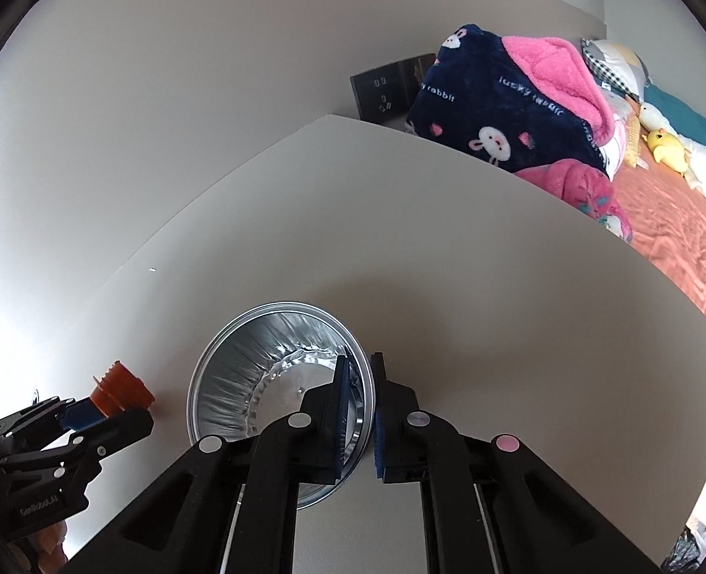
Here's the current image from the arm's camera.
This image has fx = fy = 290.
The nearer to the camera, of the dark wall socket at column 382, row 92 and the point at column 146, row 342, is the point at column 146, row 342.
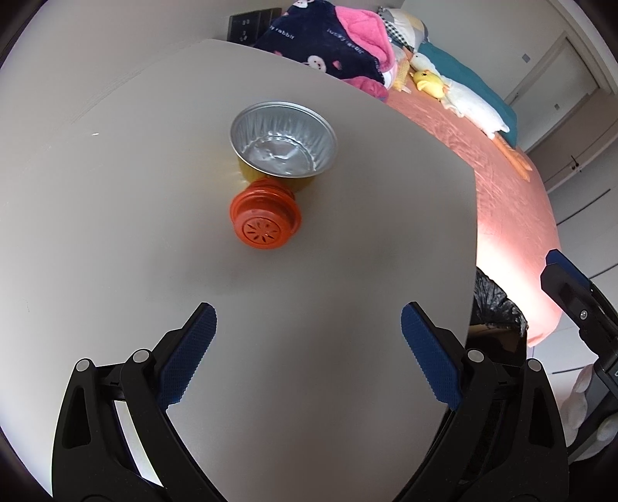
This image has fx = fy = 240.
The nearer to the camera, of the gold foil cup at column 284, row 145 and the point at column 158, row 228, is the point at column 158, row 228.
